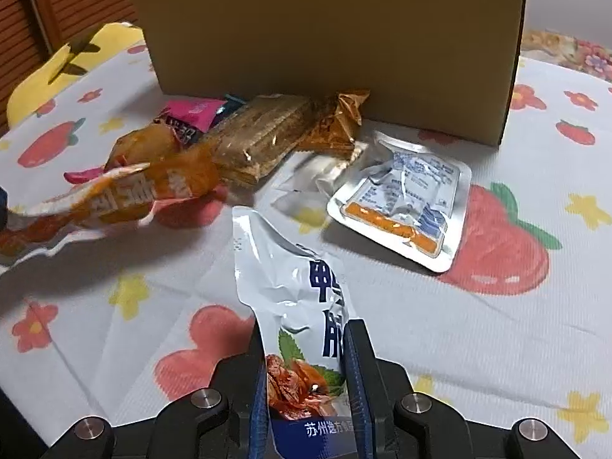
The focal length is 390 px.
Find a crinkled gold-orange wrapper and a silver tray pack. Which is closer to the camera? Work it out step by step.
Crinkled gold-orange wrapper: at (338, 120), depth ≈ 22.5 cm
Silver tray pack: at (404, 201), depth ≈ 19.1 cm
Compare the depths: 19.1 < 22.5
Closer: silver tray pack
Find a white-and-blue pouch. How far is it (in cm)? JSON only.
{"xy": [300, 295], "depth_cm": 11.8}
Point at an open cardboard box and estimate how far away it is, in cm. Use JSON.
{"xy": [332, 32], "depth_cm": 22.9}
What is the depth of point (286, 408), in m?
0.098
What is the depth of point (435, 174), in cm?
20.1
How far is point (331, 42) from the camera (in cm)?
23.5
